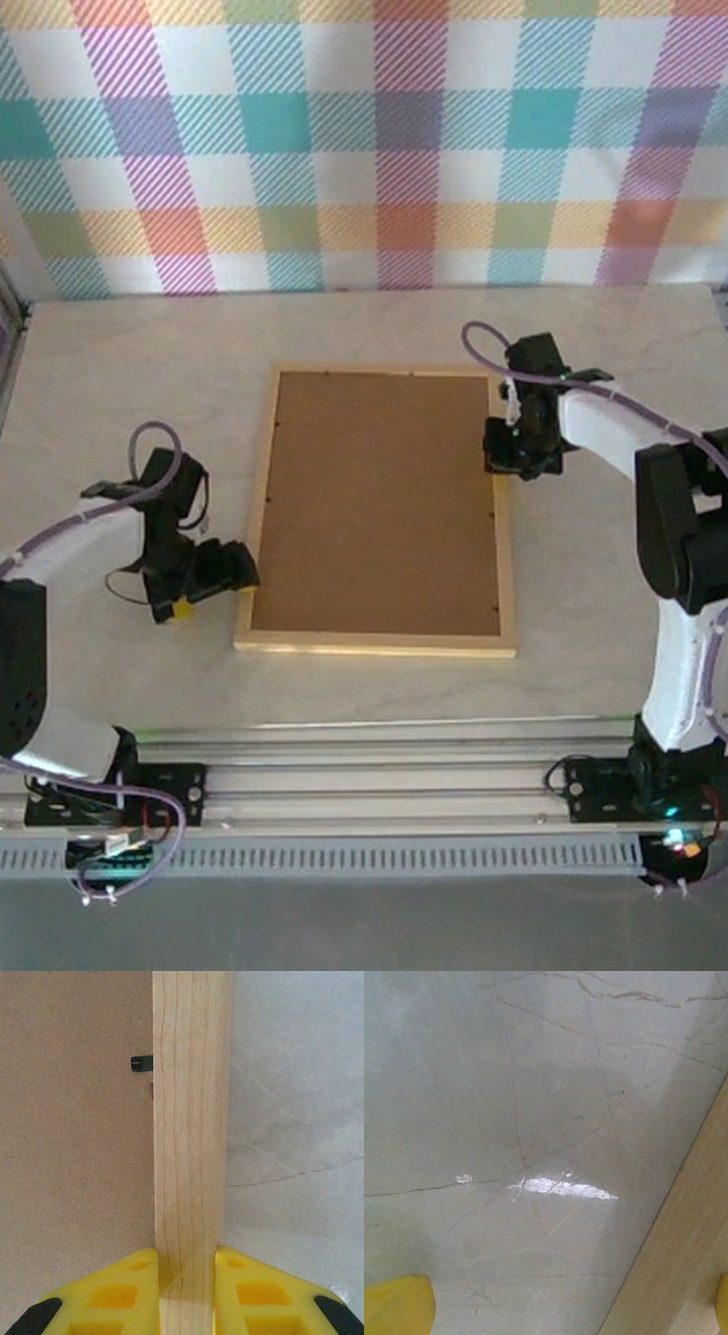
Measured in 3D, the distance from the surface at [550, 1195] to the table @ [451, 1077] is 3.9 centimeters.
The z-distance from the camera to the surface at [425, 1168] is 8.5 centimeters.
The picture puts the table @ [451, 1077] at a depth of 7.7 centimeters.
